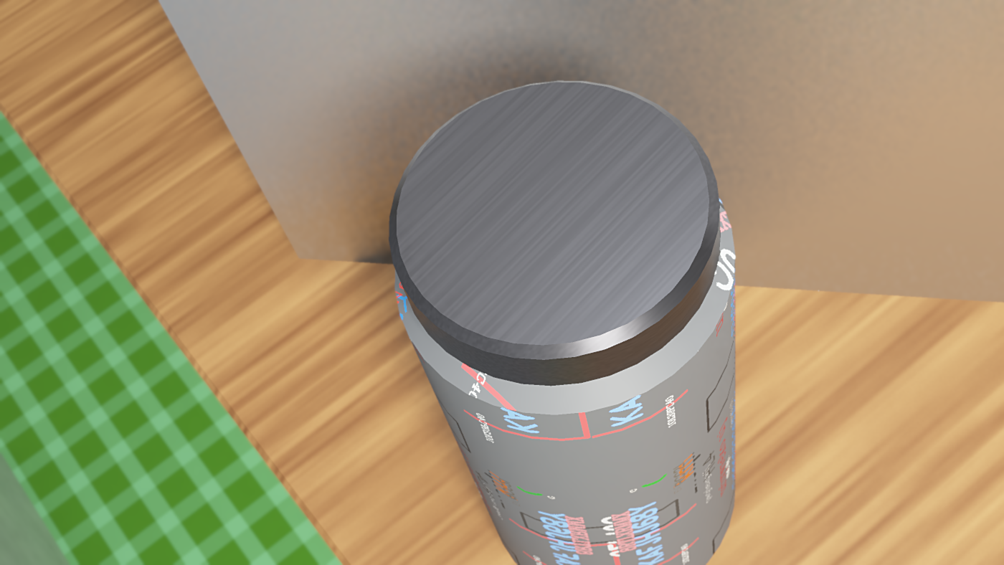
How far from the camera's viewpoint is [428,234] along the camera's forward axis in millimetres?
257

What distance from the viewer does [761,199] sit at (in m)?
0.371

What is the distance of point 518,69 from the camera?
338 millimetres

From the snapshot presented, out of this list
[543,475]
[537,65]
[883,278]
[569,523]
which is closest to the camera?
[543,475]

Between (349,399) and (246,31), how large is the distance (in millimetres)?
127

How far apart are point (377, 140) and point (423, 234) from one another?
125 mm

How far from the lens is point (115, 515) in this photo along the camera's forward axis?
4.465 feet

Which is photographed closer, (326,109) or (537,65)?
(537,65)

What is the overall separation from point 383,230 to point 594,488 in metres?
0.158

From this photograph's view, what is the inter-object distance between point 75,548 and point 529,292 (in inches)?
48.01

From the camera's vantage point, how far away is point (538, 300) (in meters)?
0.246

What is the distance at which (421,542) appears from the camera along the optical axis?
387mm

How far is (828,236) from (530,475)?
142mm

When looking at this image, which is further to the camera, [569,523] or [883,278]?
[883,278]

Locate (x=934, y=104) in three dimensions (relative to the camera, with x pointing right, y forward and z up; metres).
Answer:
(0.107, 0.324, 0.044)

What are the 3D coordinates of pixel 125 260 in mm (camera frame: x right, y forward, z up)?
(-132, 457, 8)

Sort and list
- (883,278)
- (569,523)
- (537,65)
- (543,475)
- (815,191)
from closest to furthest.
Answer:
(543,475), (569,523), (537,65), (815,191), (883,278)

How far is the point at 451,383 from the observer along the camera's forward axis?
0.860 feet

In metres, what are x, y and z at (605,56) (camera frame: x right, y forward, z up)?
(0.026, 0.328, 0.057)

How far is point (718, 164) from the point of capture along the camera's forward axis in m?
0.360

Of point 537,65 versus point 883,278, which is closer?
point 537,65

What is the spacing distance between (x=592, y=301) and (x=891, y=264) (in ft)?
0.579

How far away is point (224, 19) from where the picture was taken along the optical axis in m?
0.340
